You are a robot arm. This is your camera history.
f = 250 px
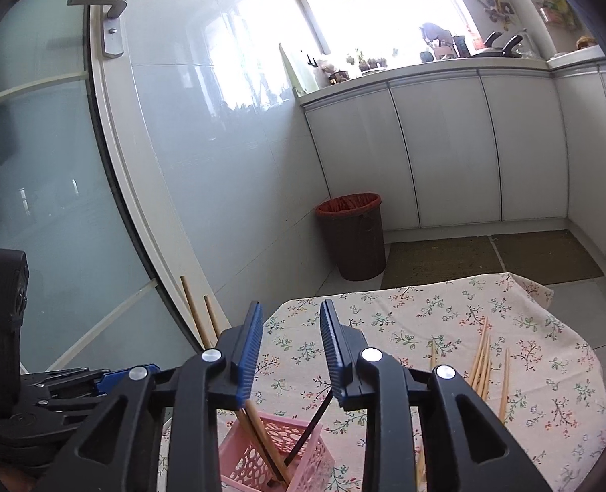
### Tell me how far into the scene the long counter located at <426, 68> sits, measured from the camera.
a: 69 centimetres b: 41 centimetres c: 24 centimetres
a: 69 centimetres

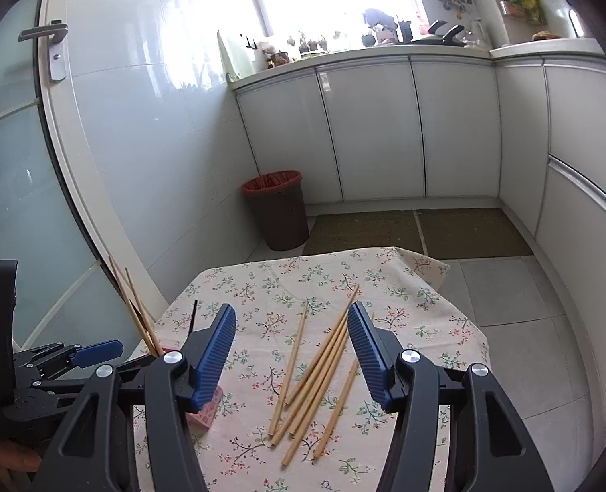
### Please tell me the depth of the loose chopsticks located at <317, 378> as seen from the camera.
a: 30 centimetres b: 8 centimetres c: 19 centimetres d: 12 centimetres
a: 30 centimetres

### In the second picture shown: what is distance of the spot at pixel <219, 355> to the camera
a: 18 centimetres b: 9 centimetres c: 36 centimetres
b: 9 centimetres

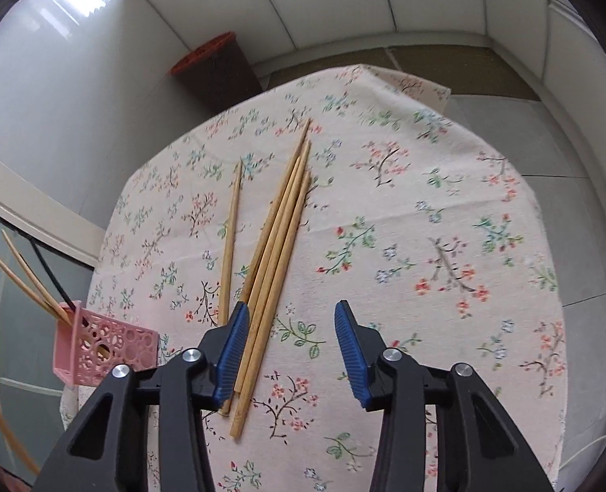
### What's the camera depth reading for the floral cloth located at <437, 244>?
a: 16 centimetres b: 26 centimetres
a: 16 centimetres

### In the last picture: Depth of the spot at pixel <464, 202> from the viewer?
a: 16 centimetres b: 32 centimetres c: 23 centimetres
a: 16 centimetres

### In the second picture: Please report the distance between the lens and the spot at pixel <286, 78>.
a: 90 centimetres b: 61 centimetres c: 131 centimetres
a: 90 centimetres

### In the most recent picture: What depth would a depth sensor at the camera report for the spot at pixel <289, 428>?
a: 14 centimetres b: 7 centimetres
a: 14 centimetres

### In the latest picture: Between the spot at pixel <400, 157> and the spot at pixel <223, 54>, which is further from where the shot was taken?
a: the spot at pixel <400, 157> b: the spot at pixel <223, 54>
b: the spot at pixel <223, 54>

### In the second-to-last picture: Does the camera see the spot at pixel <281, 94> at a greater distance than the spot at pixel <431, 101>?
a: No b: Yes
b: Yes

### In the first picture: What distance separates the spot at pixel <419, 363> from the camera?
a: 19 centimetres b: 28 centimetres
b: 28 centimetres

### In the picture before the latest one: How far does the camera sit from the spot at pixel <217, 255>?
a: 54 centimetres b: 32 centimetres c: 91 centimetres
c: 91 centimetres

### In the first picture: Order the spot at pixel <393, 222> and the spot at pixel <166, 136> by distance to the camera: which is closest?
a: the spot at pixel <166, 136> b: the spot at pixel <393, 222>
a: the spot at pixel <166, 136>

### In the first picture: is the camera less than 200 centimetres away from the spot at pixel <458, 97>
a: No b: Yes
b: Yes

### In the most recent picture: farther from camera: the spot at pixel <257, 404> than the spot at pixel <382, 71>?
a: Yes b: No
b: No

